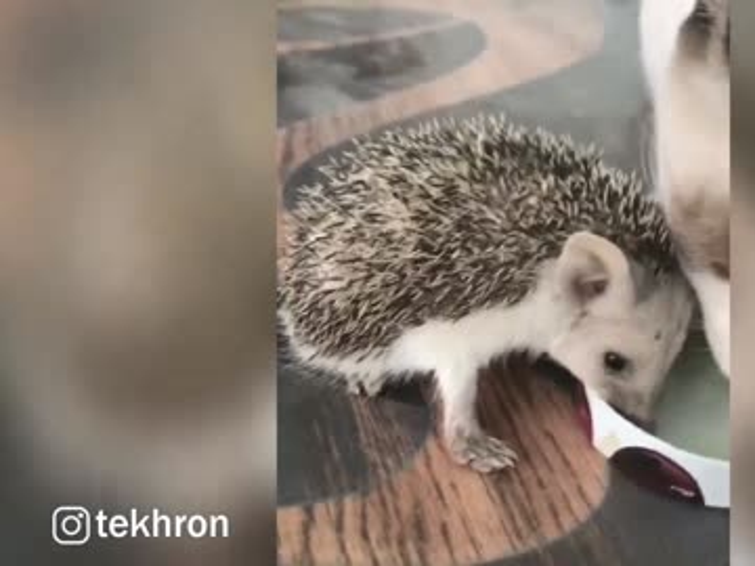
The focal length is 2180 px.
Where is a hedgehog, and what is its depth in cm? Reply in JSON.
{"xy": [479, 271], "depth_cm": 83.3}
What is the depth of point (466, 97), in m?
0.83
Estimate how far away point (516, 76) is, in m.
0.83
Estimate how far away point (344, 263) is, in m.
0.83
